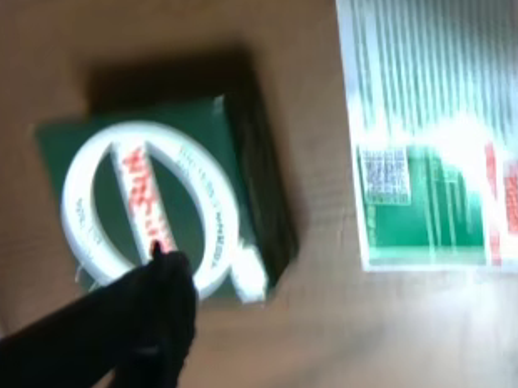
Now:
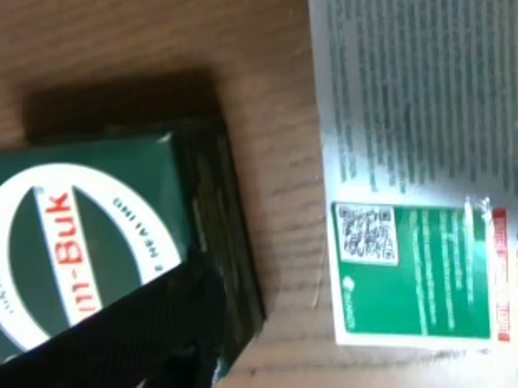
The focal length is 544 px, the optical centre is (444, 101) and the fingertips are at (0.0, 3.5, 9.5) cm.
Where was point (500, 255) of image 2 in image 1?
[491, 184]
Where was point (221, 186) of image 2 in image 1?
[261, 145]
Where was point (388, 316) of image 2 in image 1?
[403, 240]
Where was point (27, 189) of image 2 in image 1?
[107, 144]
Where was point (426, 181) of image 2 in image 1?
[431, 125]
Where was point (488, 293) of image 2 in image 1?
[482, 218]
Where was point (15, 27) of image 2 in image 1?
[78, 13]
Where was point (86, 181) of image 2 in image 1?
[155, 135]
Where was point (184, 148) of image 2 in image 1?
[232, 109]
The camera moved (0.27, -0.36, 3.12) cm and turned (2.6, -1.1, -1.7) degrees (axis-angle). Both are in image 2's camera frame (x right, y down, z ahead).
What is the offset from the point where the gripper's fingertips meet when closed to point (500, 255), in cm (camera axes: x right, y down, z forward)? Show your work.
Match in image 1: (491, 184)
Lens distortion: small
Corrected for the turn = (491, 184) rotated by (-2.6, 1.1, 1.7) degrees = (499, 211)
Disparity in y = 211 − 255 = -44 px
Pixels from centre = 211 − 101 = 110 px
Depth = (focal length × move down − pixels from centre × move ahead) / disparity = (544 × (-0.36) − 110 × 3.12) / (-44) = (-195.84 − 343.2) / (-44) = -539.04 / (-44) = 12.3 cm
Right of the camera = (x − centre x) × depth / focal length = (500 − 444) × 12.3 / 544 = 1.3 cm
Down from the camera = (y − centre y) × depth / focal length = (255 − 101) × 12.3 / 544 = 3.5 cm
Offset = (right, down, depth) − fingertips = (1.3, 3.5, 12.3) − (0.0, 3.5, 9.5) = (1.3, 0.0, 2.8) cm
Between the fingers? no
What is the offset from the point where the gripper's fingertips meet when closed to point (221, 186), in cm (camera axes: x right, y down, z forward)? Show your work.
Match in image 1: (261, 145)
Lens distortion: small
Corrected for the turn = (261, 145) rotated by (-2.6, 1.1, 1.7) degrees = (270, 164)
Disparity in x = 270 − 221 = 49 px
Pixels from centre = 270 − 444 = -174 px
Depth = (focal length × move right − pixels from centre × move ahead) / disparity = (544 × 0.27 − (-174) × 3.12) / 49 = (146.88 − (-542.88)) / 49 = 689.76 / 49 = 14.1 cm
Right of the camera = (x − centre x) × depth / focal length = (221 − 444) × 14.1 / 544 = -5.8 cm
Down from the camera = (y − centre y) × depth / focal length = (186 − 101) × 14.1 / 544 = 2.2 cm
Offset = (right, down, depth) − fingertips = (-5.8, 2.2, 14.1) − (0.0, 3.5, 9.5) = (-5.8, -1.3, 4.6) cm
Between the fingers? no
